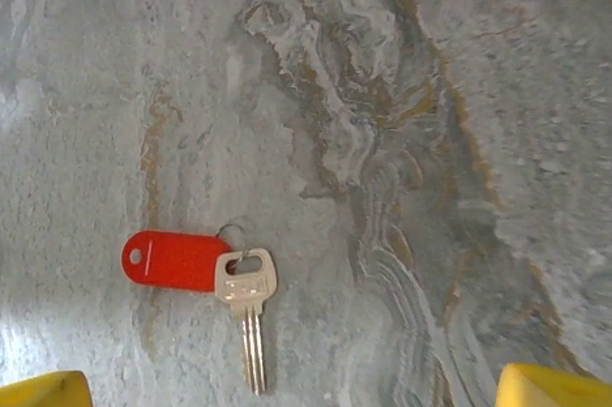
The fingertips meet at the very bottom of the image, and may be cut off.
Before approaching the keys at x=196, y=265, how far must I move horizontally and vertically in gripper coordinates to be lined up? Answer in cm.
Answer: left by 3.7cm and down by 3.7cm
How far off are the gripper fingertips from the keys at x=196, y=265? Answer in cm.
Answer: 11.4cm
